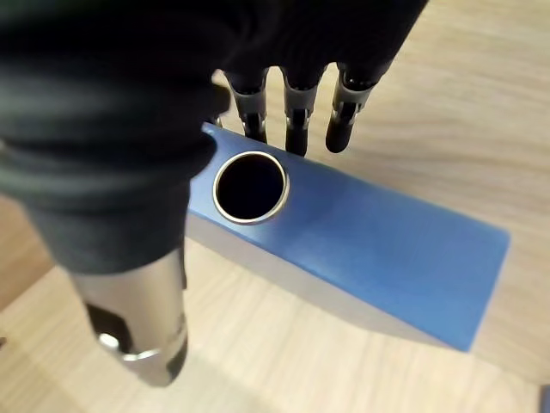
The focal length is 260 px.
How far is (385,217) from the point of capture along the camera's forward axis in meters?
0.11

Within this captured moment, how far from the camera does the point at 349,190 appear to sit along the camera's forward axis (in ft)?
0.38

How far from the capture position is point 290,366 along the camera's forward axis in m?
0.26

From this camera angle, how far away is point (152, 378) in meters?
0.07

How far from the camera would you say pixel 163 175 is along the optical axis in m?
0.05

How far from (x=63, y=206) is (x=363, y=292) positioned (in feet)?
0.32

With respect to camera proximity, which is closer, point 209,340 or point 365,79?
point 365,79

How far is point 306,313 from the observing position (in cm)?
28.8

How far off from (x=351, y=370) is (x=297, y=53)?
0.28 meters

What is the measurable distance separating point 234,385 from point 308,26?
11.45 inches

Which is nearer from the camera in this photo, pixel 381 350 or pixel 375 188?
pixel 375 188

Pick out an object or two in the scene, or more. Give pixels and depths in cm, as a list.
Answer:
- blue folder (388, 250): 10.6 cm

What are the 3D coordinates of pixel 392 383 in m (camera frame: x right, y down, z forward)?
(0.121, 0.161, 0.249)

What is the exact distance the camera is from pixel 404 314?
97 millimetres

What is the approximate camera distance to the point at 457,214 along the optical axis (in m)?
0.11

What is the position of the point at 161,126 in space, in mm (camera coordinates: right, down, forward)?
(-17, -15, 43)

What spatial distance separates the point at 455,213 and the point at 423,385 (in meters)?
0.23

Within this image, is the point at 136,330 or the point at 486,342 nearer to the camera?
the point at 136,330
